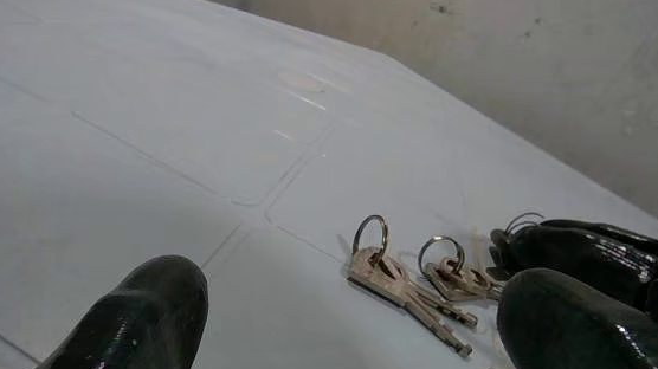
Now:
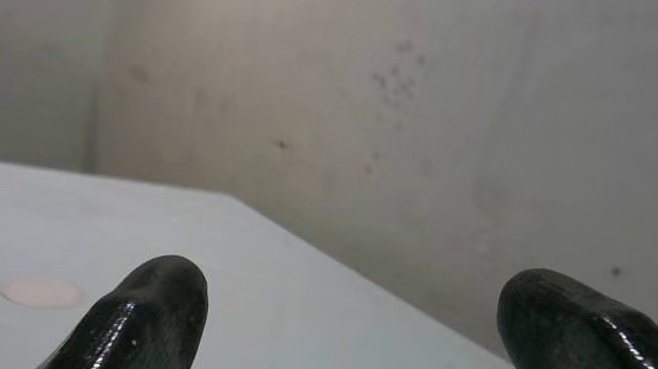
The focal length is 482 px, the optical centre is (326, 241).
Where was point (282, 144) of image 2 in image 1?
[440, 10]
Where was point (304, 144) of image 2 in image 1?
[464, 11]
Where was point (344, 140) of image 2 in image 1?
[507, 8]
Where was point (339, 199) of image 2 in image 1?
[490, 67]
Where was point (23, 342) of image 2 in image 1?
[312, 105]
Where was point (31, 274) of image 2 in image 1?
[289, 72]
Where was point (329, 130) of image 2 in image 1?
out of view
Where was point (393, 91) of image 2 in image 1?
out of view
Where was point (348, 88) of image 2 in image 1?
out of view
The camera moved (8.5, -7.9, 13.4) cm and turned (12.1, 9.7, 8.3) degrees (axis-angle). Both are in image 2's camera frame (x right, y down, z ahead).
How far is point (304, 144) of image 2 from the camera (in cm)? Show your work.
Same point in image 1: (464, 11)
Lens distortion: small
Without the rotation = (464, 11) rotated by (-12.1, -9.7, -8.3) degrees = (348, 120)
Disparity in x = 348 − 304 = 44 px
Pixels from centre = 348 − 326 = 22 px
Depth = (focal length × move right − pixels from centre × move ahead) / disparity = (482 × 8.5 − 22 × 13.4) / 44 = (4097 − 294.8) / 44 = 3802.2 / 44 = 86.4 cm
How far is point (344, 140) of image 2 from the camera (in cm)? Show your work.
Same point in image 1: (507, 8)
Lens distortion: small
Without the rotation = (507, 8) rotated by (-12.1, -9.7, -8.3) degrees = (385, 115)
Disparity in x = 385 − 344 = 41 px
Pixels from centre = 385 − 326 = 59 px
Depth = (focal length × move right − pixels from centre × move ahead) / disparity = (482 × 8.5 − 59 × 13.4) / 41 = (4097 − 790.6) / 41 = 3306.4 / 41 = 80.6 cm
